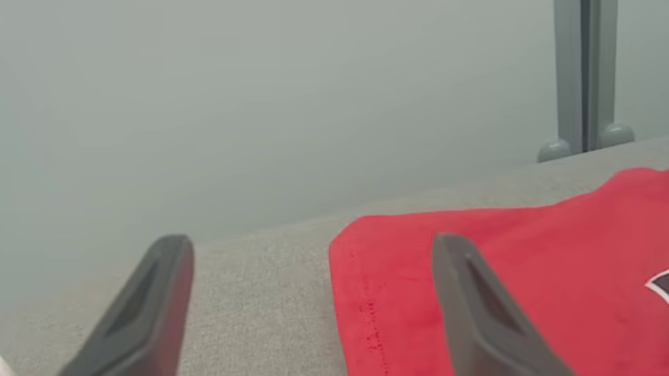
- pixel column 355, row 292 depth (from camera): 11.4 in.
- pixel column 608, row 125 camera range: 28.6 in.
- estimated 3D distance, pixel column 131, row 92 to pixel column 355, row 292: 18.5 in.
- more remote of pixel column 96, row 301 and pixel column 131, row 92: Pixel column 131, row 92.
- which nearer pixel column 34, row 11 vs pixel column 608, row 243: Pixel column 608, row 243.
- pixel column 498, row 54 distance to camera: 26.4 in.
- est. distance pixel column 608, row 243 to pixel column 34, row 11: 23.1 in.
